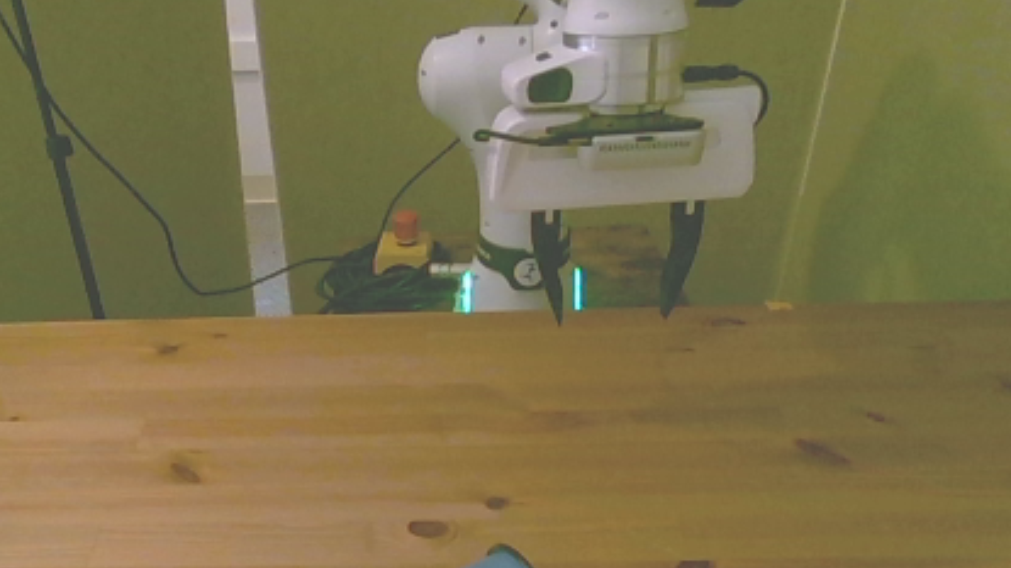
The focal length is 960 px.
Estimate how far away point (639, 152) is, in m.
0.703
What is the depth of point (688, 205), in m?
0.728
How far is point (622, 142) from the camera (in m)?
0.702
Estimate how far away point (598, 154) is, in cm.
70.4
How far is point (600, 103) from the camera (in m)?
0.666
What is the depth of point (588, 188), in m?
0.715
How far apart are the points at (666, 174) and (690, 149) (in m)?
0.024
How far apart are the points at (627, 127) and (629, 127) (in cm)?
0.2
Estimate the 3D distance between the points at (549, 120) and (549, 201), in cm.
6.2
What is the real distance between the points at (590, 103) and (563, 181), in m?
0.064
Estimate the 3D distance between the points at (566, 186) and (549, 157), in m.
0.026
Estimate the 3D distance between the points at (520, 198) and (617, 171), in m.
0.073
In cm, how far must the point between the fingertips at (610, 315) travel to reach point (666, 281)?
5.2
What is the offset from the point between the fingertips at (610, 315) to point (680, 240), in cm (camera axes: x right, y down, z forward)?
4.5, -5.5, -4.1
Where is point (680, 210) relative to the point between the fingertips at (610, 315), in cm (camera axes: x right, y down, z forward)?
4.1, -7.6, -5.1
